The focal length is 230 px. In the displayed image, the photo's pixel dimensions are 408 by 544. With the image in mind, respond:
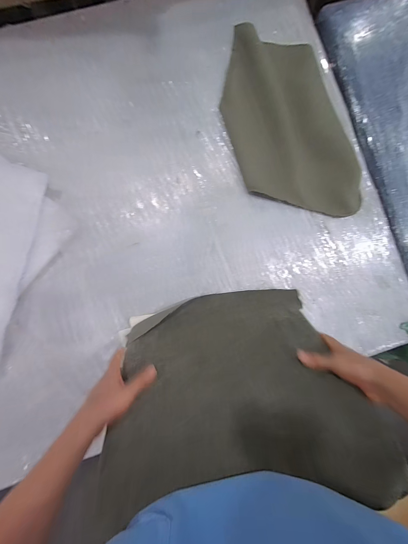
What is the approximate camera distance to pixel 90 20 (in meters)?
0.674

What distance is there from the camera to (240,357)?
465 mm

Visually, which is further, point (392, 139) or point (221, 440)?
point (392, 139)

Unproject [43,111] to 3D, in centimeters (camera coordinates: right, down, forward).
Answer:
(-44.3, -44.1, 64.0)

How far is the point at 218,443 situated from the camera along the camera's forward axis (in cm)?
33.9

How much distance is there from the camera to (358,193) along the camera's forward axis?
2.111 feet

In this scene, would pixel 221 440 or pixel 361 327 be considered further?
pixel 361 327

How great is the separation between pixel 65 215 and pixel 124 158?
225mm

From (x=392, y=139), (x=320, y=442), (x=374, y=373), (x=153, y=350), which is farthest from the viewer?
(x=392, y=139)

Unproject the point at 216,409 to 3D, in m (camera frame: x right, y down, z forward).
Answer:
(0.021, 0.227, 0.384)

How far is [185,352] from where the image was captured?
1.623 ft

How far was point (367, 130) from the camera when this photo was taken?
675mm

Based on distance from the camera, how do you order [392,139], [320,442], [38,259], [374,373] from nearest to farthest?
[320,442] < [374,373] < [38,259] < [392,139]

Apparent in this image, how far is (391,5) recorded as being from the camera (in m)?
0.693

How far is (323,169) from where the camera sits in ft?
2.067

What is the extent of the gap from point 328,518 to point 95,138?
0.842 meters

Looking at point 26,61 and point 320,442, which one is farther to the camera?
point 26,61

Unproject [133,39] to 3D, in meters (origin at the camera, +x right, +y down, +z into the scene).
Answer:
(-0.205, -0.673, 0.672)

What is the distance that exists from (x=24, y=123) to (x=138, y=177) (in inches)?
13.28

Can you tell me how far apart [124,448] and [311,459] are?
0.266m

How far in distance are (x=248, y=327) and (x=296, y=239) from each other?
29.3 centimetres

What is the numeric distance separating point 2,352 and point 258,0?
1210 mm

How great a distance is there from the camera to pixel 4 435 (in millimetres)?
589
